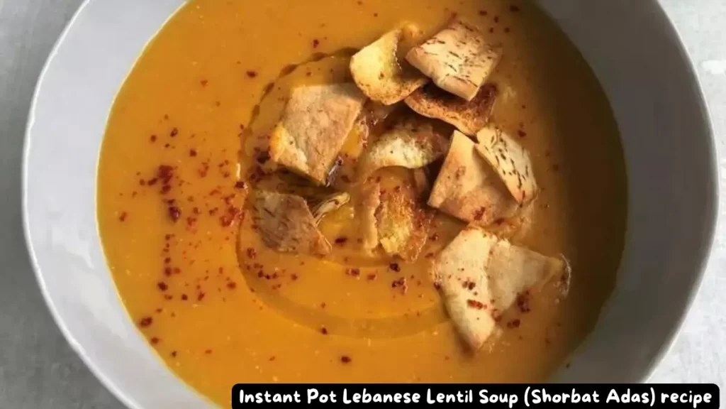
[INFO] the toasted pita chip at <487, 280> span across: 3.4cm
